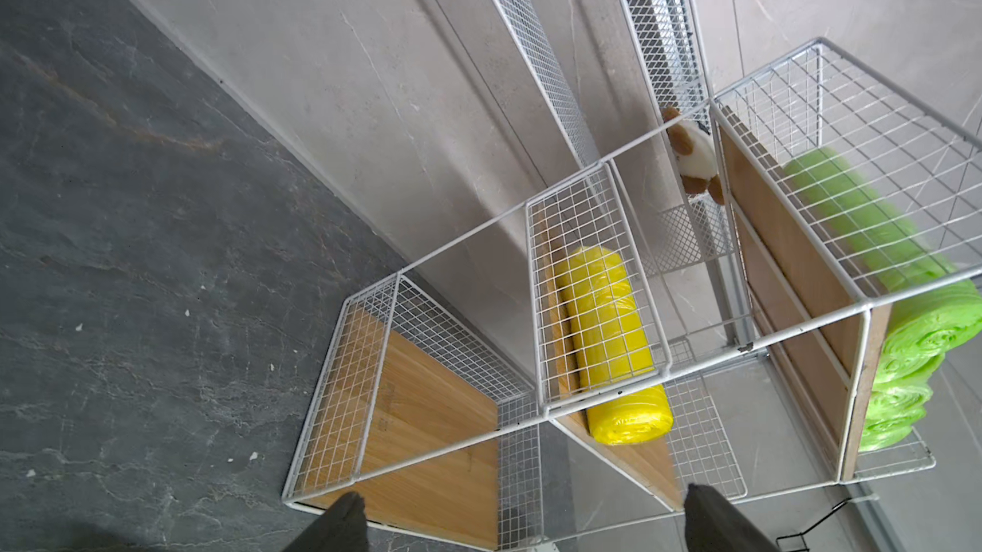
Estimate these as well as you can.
Which way should the gripper move sideways to get away from the green roll at pixel 939,318, left or right?
left
Would the fingertips end up beyond the green roll at pixel 939,318 if the gripper moved forward exactly 200mm? True or false?
true
